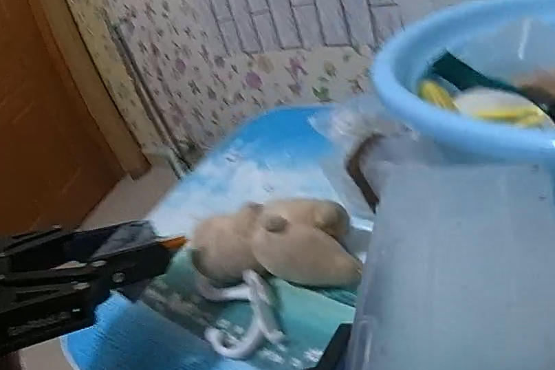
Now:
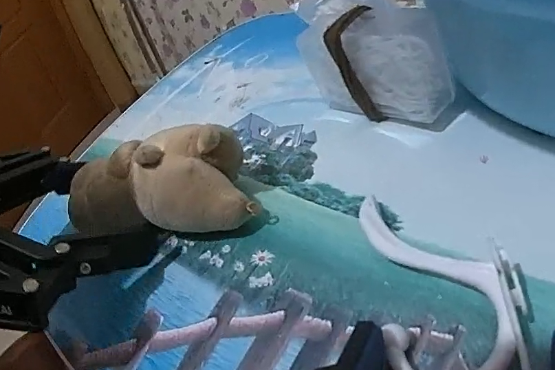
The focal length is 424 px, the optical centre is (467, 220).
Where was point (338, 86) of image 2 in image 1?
[359, 201]
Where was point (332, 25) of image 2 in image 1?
[352, 154]
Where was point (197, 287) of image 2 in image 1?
out of view
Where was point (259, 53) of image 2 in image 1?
[280, 152]
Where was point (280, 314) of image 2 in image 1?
out of view
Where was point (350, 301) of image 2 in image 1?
out of view
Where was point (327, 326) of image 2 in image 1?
out of view
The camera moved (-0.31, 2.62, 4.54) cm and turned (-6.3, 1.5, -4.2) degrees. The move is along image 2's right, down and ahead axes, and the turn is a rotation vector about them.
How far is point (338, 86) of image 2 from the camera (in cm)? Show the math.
In image 1: (359, 201)
Lens distortion: too large to triangulate
Estimated depth ≈ 21.1 cm
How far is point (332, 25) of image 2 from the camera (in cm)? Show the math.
In image 1: (352, 154)
Lens distortion: too large to triangulate
Estimated depth ≈ 18.3 cm
